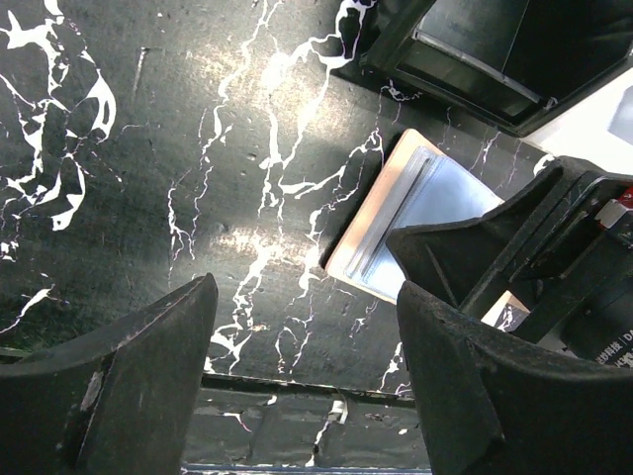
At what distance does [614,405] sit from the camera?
1.82 inches

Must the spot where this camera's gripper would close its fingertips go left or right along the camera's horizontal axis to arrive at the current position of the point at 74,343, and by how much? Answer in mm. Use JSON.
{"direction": "left", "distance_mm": 51}

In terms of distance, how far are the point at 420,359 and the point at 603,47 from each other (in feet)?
0.641

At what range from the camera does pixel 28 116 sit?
177 mm

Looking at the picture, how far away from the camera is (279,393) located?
10.69 inches

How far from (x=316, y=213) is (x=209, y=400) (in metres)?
0.142

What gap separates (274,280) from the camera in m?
0.242

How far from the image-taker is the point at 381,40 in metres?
0.183

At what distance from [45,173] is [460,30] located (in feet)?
0.801

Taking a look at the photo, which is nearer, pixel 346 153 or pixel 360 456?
pixel 346 153

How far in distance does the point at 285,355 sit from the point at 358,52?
0.194 m

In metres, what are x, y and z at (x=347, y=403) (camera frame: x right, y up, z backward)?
(0.029, -0.124, -0.295)

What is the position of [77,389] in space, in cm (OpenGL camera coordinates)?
(-3.9, -2.5, -6.4)

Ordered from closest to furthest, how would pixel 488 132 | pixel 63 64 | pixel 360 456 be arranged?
pixel 63 64, pixel 488 132, pixel 360 456

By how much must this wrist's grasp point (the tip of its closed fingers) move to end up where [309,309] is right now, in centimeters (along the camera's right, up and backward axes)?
(0.2, -2.7, -10.7)

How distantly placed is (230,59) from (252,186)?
0.219ft

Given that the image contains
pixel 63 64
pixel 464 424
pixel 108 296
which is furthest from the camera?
pixel 108 296

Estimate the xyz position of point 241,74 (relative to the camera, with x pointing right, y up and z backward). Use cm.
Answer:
(-3.5, 8.7, -20.2)

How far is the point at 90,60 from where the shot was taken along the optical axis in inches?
7.03

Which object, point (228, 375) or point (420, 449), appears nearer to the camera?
point (228, 375)

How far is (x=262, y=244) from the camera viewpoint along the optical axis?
0.233 metres

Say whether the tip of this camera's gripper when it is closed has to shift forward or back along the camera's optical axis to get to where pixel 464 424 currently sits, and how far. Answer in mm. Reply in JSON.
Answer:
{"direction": "back", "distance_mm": 63}

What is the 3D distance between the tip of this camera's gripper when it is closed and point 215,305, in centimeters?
3.8

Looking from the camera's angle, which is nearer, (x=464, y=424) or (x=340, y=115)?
(x=464, y=424)

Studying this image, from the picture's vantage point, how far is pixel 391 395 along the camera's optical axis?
0.308m

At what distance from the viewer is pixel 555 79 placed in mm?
217
